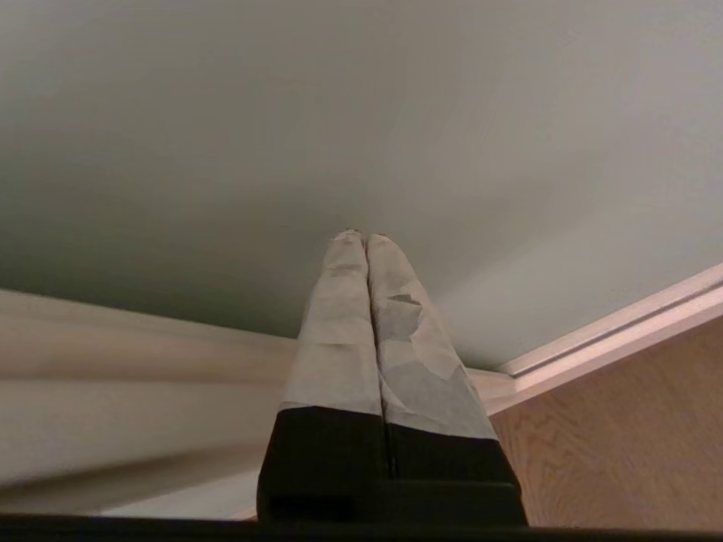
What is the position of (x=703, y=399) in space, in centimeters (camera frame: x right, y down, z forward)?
(47.6, 18.0, 71.8)

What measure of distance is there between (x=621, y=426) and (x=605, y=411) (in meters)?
0.028

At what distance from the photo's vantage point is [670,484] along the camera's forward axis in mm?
705

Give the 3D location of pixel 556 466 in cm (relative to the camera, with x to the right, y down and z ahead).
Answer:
(29.1, 29.4, 75.0)

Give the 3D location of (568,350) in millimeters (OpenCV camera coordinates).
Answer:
(287, 111, 702)

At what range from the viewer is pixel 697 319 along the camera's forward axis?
2.255 ft

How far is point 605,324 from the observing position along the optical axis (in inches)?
27.02

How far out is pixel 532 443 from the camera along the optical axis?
0.767 metres

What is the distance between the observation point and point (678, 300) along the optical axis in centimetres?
67.2

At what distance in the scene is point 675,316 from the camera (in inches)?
26.33

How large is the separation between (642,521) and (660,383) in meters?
0.191

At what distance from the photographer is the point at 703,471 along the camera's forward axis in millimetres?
699

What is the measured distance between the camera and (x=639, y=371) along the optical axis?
748 mm

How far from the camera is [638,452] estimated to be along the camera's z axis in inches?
28.54
